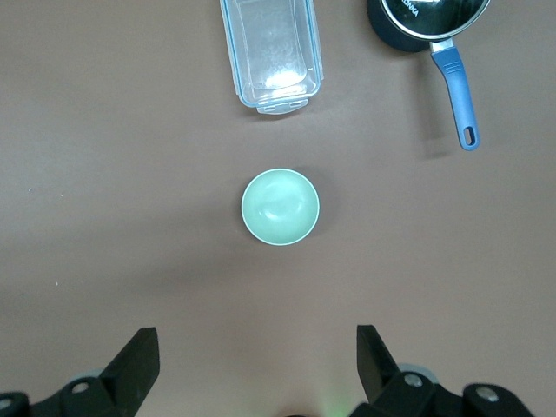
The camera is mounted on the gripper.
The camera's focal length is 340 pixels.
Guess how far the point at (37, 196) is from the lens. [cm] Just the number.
62.2
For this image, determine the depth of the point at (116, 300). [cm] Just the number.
65.4
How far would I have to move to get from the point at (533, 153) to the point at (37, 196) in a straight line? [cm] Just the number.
91.2
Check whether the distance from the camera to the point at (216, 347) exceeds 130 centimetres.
no
